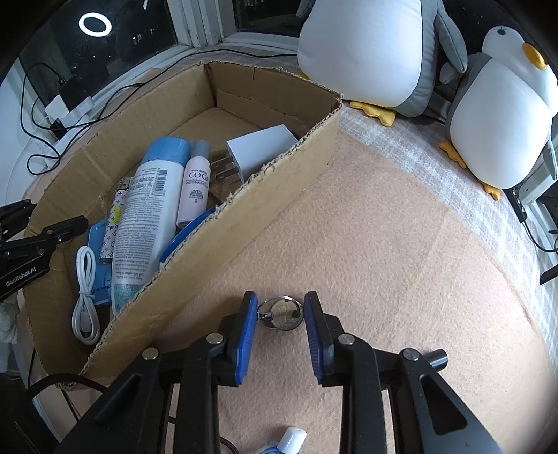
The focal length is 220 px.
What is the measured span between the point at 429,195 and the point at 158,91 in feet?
0.89

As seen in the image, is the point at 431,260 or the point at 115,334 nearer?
the point at 115,334

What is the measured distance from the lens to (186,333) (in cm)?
12.3

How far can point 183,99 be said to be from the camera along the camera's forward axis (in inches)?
6.70

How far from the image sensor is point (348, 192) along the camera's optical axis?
6.25 inches

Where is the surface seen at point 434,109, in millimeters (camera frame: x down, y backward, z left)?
(-195, -209, -226)

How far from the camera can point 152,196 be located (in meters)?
0.12

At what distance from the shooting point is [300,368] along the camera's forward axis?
11.5 centimetres

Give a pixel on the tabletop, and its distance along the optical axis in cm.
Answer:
(383, 262), 13.7 cm

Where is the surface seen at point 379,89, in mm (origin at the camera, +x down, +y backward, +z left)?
(-159, -166, -104)

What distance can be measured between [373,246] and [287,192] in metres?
0.07

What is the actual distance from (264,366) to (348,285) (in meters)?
0.07

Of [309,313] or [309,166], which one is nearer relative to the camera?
[309,313]

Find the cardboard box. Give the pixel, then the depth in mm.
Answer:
(243, 209), 93 mm

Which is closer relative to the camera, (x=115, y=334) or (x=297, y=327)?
(x=115, y=334)

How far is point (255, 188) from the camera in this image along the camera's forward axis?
88 mm

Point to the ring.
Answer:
(280,312)

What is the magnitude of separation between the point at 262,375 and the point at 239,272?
2.69 inches

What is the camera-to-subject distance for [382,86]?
0.16m

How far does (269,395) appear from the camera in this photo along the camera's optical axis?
108mm

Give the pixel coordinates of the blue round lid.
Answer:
(184, 234)
